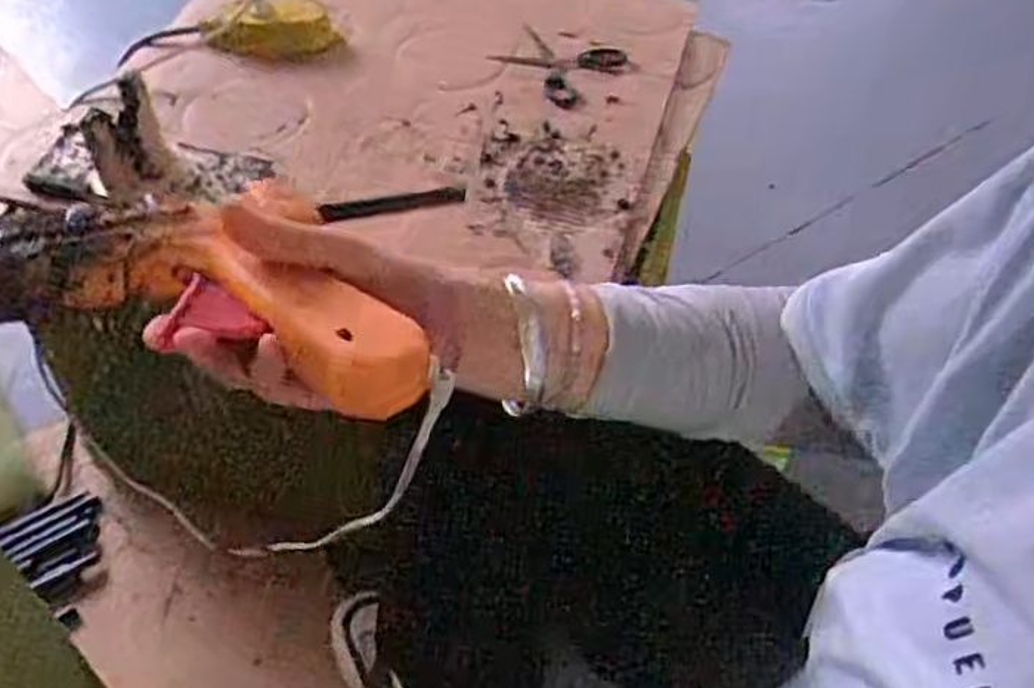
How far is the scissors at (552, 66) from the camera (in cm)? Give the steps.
Opposite edges: (490, 58), (630, 67)
Actual size across the line of sight ≈ 14.8 cm
Apparent size = √((630 - 490)² + (67 - 58)²) = 140 px
Focal length ≈ 890 px
Depth = focal length · actual size / apparent size = 890 · 14.8 / 140 = 94.1 cm
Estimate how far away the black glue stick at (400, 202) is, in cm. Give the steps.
Opposite edges: (318, 214), (466, 194)
Actual size across the line of sight ≈ 8.3 cm
Apparent size = √((466 - 318)² + (214 - 194)²) = 149 px
Depth = focal length · actual size / apparent size = 890 · 8.3 / 149 = 49.6 cm
